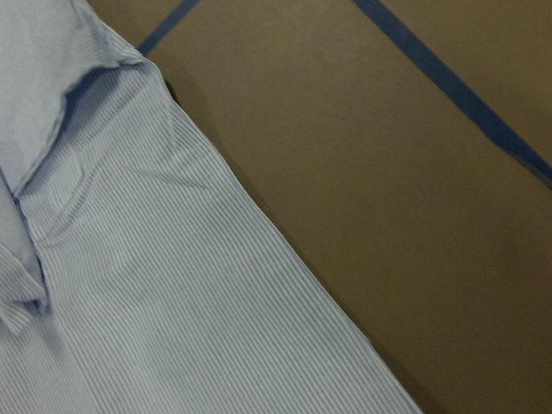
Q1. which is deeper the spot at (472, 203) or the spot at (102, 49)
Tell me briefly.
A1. I think the spot at (102, 49).

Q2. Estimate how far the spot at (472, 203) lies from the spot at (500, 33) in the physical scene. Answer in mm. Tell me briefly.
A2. Somewhere around 84 mm.

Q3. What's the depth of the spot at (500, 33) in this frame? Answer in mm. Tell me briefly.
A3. The depth is 195 mm.

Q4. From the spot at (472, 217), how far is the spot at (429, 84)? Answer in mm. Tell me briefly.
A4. My estimate is 70 mm.

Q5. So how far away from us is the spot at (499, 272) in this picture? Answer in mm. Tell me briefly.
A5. 183 mm, roughly.

